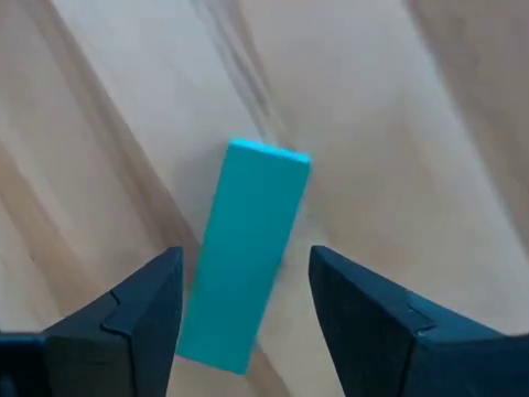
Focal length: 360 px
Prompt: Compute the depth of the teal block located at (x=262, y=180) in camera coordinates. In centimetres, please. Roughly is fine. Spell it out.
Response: Ten centimetres

